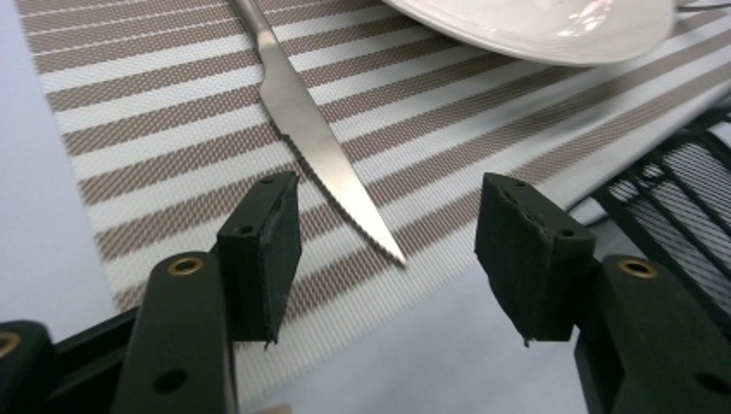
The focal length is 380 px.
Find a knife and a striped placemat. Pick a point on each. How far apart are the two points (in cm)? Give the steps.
Knife: pixel (293, 109), depth ~ 16.4 cm
Striped placemat: pixel (445, 111), depth ~ 18.1 cm
Difference in the image plane ~ 7.0 cm
Depth difference = 18.1 - 16.4 = 1.7 cm
Straight-line distance = sqrt(difference in the image plane**2 + depth difference**2) = sqrt(7.0**2 + 1.7**2) = 7.2 cm
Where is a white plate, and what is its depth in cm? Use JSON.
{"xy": [568, 23], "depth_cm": 22.4}
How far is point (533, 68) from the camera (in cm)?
21.1
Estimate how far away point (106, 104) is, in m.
0.149
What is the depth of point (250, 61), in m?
0.174
